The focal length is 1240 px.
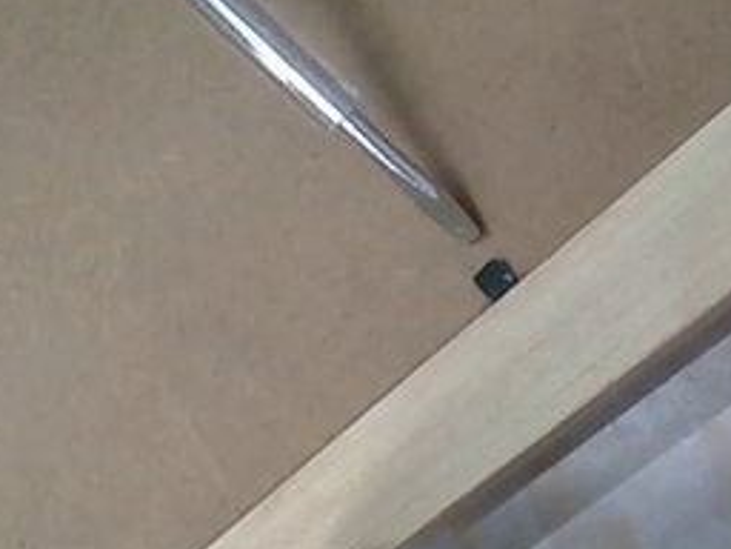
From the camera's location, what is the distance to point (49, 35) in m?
0.18

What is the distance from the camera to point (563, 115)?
5.49 inches

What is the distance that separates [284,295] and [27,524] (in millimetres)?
59

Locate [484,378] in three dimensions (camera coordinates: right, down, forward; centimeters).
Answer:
(1.4, 1.2, 14.2)

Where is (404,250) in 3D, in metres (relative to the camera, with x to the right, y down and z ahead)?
(0.005, -0.003, 0.151)

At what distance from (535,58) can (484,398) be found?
0.127 ft

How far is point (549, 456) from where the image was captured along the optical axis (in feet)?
0.48

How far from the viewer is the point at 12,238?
18.5cm

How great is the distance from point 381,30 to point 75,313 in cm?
6.2

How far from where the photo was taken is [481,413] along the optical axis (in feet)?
0.47

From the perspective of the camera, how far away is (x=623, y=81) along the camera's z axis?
0.445 ft

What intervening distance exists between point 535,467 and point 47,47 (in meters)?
0.09

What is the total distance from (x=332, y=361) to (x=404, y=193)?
0.02 meters

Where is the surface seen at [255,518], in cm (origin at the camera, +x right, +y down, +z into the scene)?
(-1.4, 3.3, 16.4)

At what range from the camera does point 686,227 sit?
12.8 cm

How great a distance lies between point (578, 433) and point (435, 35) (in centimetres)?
4.9

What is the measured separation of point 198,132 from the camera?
0.17 m

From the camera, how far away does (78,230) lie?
17.9 cm
